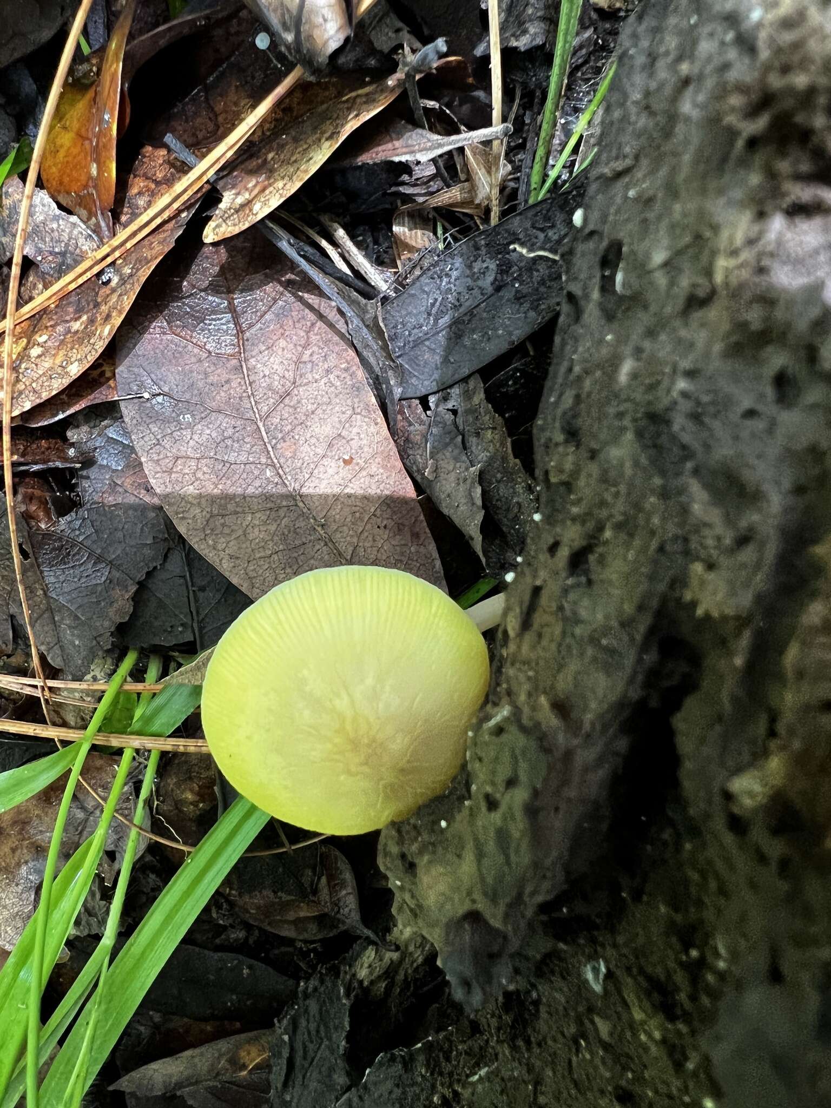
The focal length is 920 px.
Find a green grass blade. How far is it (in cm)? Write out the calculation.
Location: (580, 129)
Edges: (540, 198), (616, 62)
Size in pixels = √((616 − 540)² + (198 − 62)²) = 156 px
Actual size ≈ 2.8 cm
Depth = focal length × actual size ÷ size in pixels = 920 × 2.8 ÷ 156 = 16.5 cm
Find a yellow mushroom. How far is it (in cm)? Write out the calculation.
Location: (343, 697)
Edges: (217, 764), (492, 619)
Size in pixels = √((492 − 217)² + (764 − 619)²) = 311 px
Actual size ≈ 4.3 cm
Depth = focal length × actual size ÷ size in pixels = 920 × 4.3 ÷ 311 = 12.7 cm
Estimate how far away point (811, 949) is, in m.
0.090
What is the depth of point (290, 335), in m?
0.166
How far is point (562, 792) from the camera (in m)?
0.109
